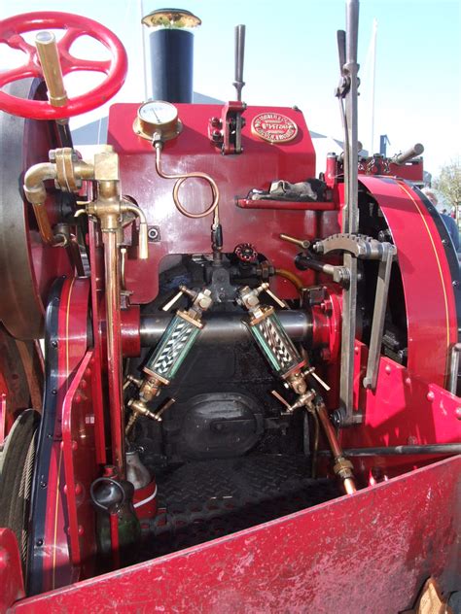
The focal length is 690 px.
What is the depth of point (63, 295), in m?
2.22
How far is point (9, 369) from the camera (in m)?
2.57
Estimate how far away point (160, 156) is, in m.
2.53
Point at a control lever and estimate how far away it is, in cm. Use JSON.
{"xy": [239, 59], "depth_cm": 269.5}
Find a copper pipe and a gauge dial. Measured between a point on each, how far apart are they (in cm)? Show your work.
Copper pipe: pixel (114, 349), depth ≈ 199.5 cm
Gauge dial: pixel (158, 120), depth ≈ 241.9 cm
Difference in the image plane ≈ 77.5 cm
Depth difference = 241.9 − 199.5 = 42.4 cm
Straight-line distance = √(difference in the image plane² + depth difference²) = √(77.5² + 42.4²) = 88.3 cm
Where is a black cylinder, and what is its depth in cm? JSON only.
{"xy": [225, 326], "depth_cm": 240.3}
